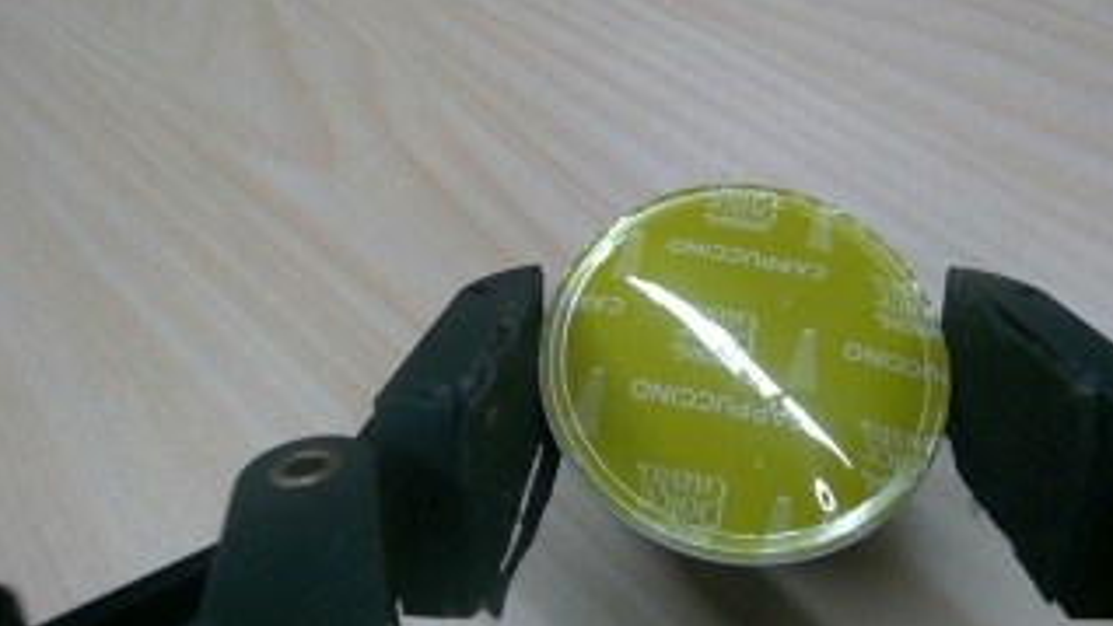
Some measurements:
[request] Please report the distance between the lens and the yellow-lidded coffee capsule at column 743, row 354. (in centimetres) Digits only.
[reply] 9.0
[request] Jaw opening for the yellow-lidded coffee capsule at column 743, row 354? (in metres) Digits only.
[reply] 0.048
